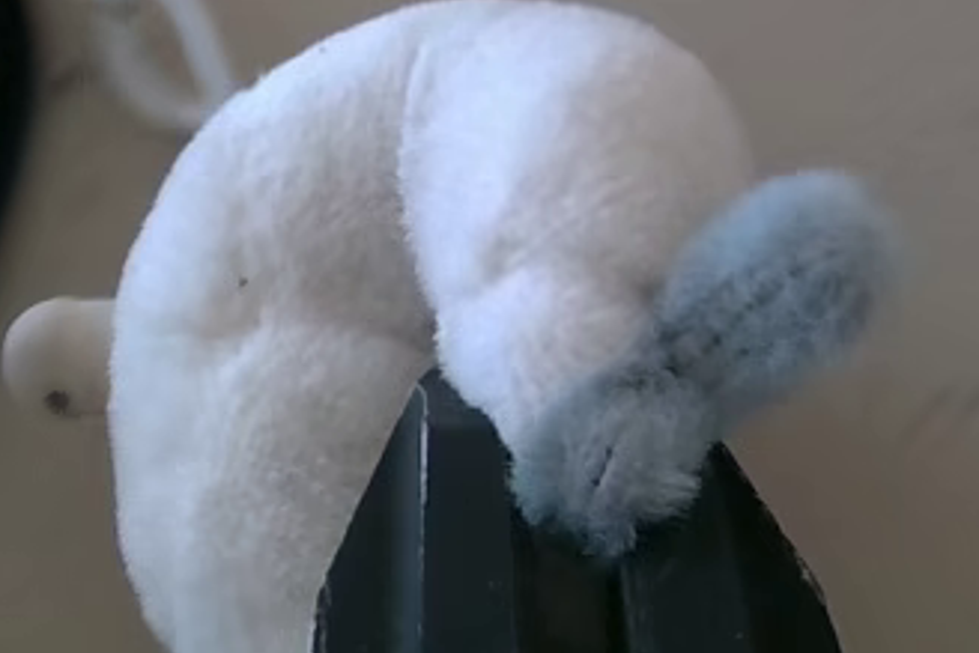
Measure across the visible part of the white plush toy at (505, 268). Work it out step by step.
Actual span ≈ 7.8 cm
Edge pixels: (117, 535), (732, 113)
Span in pixels = √((732 - 117)² + (535 - 113)²) = 746 px
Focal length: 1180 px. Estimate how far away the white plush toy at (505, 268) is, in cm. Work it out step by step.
Distance = focal length × actual span / span in pixels = 1180 × 7.8 / 746 = 12.3 cm
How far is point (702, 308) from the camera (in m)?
0.094
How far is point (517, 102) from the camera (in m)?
0.110
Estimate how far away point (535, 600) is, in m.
0.090
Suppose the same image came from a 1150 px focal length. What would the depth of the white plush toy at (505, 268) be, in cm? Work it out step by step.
Distance = focal length × actual span / span in pixels = 1150 × 7.8 / 746 = 12.0 cm
